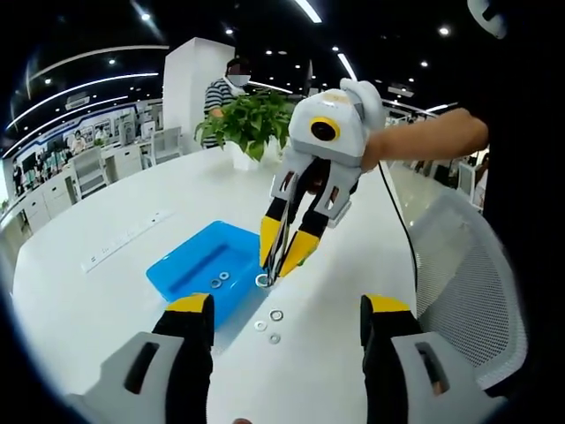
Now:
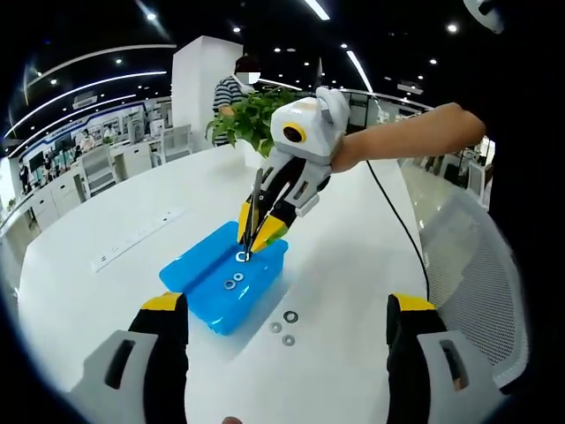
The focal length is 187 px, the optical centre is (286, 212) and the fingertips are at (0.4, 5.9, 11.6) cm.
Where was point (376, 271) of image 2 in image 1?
[363, 271]
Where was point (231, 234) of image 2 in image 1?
[220, 234]
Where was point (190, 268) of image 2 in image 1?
[177, 268]
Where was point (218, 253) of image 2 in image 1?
[205, 252]
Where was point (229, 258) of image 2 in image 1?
[216, 257]
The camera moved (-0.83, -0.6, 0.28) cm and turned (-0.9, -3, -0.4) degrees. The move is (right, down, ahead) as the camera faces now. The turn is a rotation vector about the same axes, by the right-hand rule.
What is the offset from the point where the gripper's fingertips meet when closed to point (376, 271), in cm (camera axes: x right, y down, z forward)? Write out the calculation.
Same point in image 1: (363, 271)
Lens distortion: too large to triangulate
Depth: about 29.6 cm
Right of the camera: about 16.2 cm
Down from the camera: about 10.6 cm
From the fingertips = (right, down, depth) - fingertips = (16.2, 10.6, 29.6) - (0.4, 5.9, 11.6) = (15.8, 4.7, 18.0) cm
Between the fingers? no
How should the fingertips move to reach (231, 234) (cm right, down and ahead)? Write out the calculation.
Same point in image 1: (220, 234)
Lens distortion: small
Without the rotation = (220, 234) rotated by (0.9, 3, 0.4) degrees = (231, 230)
Parallax in y = 230 - 234 = -4 px, too small to triangulate
Depth: about 32.9 cm
Right of the camera: about -10.0 cm
Down from the camera: about 4.0 cm
From the fingertips = (right, down, depth) - fingertips = (-10.0, 4.0, 32.9) - (0.4, 5.9, 11.6) = (-10.4, -1.9, 21.3) cm
Between the fingers? no
